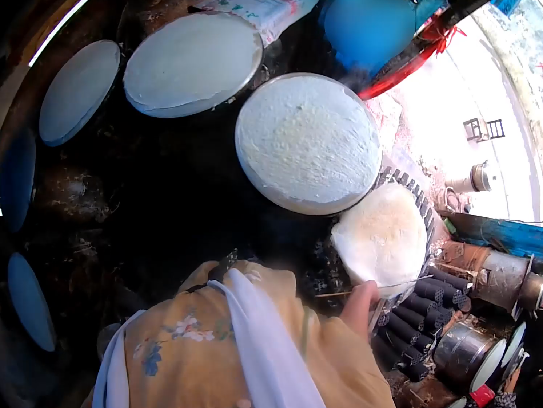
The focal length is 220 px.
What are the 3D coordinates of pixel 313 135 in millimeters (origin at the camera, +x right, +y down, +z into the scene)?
(94, -160, 498)

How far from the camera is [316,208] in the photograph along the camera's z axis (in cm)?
51.0

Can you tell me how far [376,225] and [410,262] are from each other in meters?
0.223

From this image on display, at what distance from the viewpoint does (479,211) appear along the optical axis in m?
1.665

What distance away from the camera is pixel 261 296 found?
28.9cm

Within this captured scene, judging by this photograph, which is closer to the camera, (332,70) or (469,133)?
(332,70)

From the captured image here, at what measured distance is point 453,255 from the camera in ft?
3.823

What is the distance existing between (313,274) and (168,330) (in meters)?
0.540

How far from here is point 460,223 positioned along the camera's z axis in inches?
50.51

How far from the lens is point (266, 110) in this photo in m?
0.498

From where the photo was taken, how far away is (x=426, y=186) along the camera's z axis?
160.9cm

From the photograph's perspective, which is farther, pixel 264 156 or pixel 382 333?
pixel 382 333

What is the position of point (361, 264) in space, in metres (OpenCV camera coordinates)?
(0.270, 0.181, 0.622)

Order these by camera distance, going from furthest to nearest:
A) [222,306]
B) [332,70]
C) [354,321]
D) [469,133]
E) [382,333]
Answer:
[469,133], [382,333], [332,70], [354,321], [222,306]

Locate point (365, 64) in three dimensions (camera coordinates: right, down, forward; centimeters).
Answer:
(45.4, -72.7, 91.1)

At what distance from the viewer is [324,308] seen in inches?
27.16

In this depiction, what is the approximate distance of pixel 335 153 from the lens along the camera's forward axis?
0.507 meters

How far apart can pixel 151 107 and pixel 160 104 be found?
0.078 feet

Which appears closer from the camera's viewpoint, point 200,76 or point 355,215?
point 200,76

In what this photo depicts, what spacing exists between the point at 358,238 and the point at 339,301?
0.223m

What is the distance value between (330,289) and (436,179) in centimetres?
190.6

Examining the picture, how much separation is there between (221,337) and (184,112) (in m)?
0.453

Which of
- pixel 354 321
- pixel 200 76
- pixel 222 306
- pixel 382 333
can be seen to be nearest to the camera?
pixel 222 306
